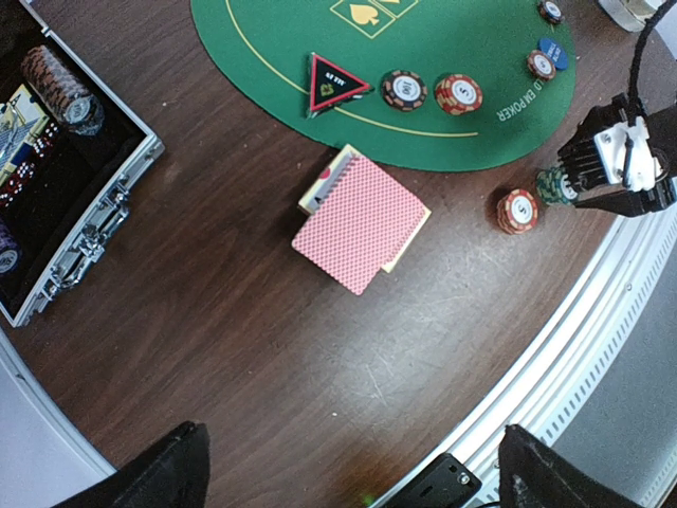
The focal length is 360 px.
Tell which is farther away: pixel (468, 445) or pixel (86, 369). Answer: pixel (468, 445)
Tell which is farther away: pixel (43, 289) or pixel (236, 436). Answer: pixel (236, 436)
camera to the black-red triangle at (336, 83) distance pls
Answer in cm. Answer: 28.7 cm
Tell me the distance from the camera to pixel (271, 438). Answer in cm. Answer: 28.4 cm
